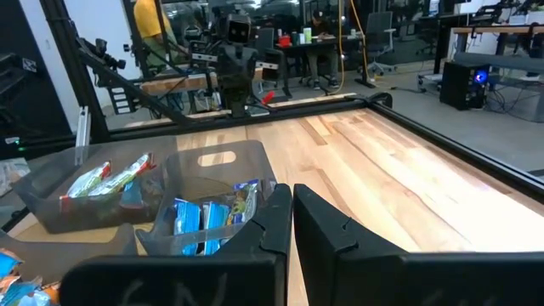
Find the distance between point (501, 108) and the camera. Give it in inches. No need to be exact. I'd say 116 inches.
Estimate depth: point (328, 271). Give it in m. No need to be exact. Close to 0.07 meters.
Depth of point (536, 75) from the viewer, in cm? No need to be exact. Roughly 282 centimeters.
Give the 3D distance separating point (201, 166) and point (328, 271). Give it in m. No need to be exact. Close to 0.37 meters.
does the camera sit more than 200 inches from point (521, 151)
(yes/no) no
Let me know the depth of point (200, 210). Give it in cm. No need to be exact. I'd say 37 centimeters.
